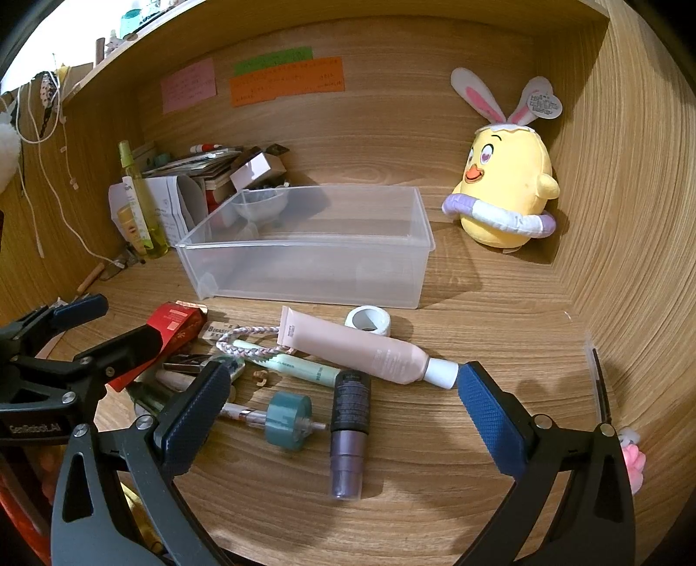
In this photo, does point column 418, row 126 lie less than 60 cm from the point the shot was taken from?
yep

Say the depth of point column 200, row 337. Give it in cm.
23.5 cm

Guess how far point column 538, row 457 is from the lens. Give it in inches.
1.9 in

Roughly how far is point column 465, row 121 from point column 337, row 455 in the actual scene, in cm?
46.6 cm

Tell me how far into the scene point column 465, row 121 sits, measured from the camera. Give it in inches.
13.4 in

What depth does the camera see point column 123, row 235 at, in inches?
16.7 in

